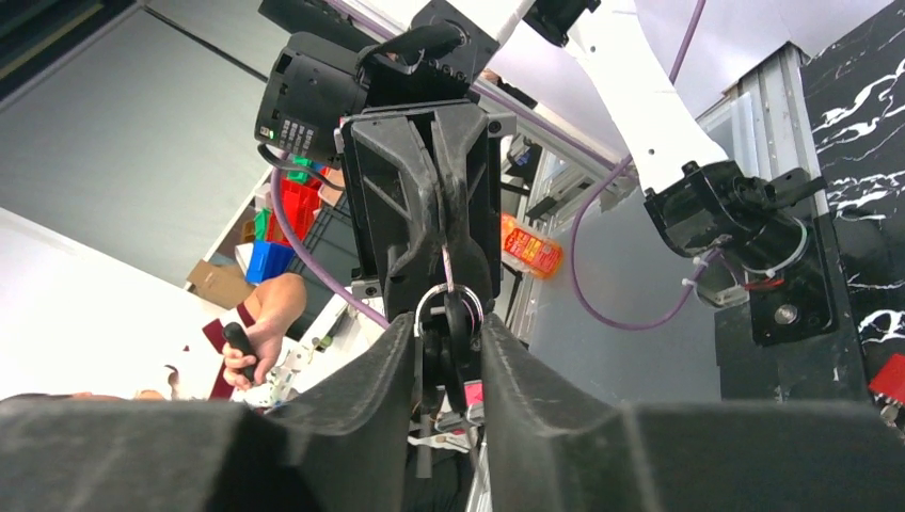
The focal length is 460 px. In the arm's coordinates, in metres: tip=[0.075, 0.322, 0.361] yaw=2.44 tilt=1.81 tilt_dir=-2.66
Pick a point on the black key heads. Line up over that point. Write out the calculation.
Black key heads: at (459, 333)
Where the gripper would land: below the image
Offset right in the image ≈ 0.003 m
Offset up in the image ≈ -0.009 m, after correcting for the viewing angle (in raw pixels, the point is above the landing spot)
Image right, in the arm's axes = (cos(yaw), sin(yaw)) = (cos(2.44), sin(2.44)) = (-0.764, 0.645)
Image up, in the arm's axes = (-sin(yaw), cos(yaw)) = (-0.645, -0.764)
Move = offset right * image right + offset up * image up = 0.003 * (-0.764, 0.645) + (-0.009) * (-0.645, -0.764) = (0.004, 0.009) m
Target = tip + move = (0.075, 0.322) + (0.004, 0.009) = (0.079, 0.331) m
Distance to move = sqrt(0.004^2 + 0.009^2) = 0.010 m
Already lined up (within 0.02 m)? 0.010 < 0.02, so yes
